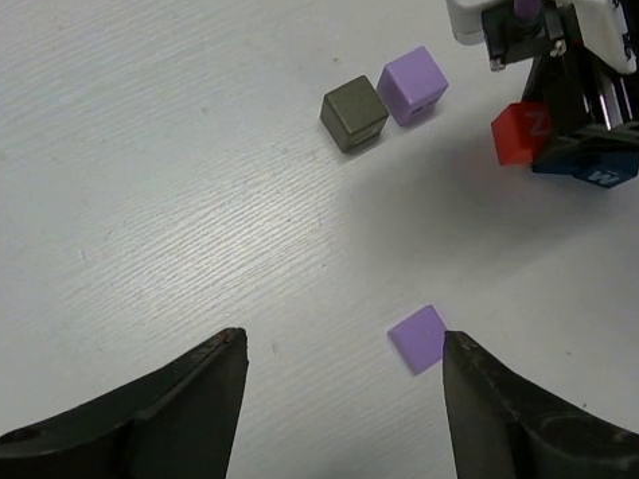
Prompt: Quick one: is the lilac block at (412,85) leftward of the tool tip?
Response: no

Prompt: Approach-axis distance from fingertips to the grey cube, please.
Response: 18.8 centimeters

Prompt: How far should the end effector advance along its axis to be level with the lilac block at (412,85)?
Response: 21.0 centimeters

